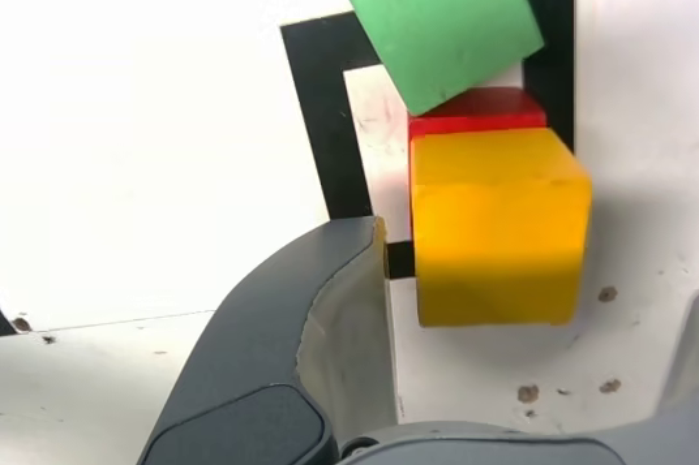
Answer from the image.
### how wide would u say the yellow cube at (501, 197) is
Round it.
4 cm

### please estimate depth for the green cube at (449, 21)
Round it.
13 cm

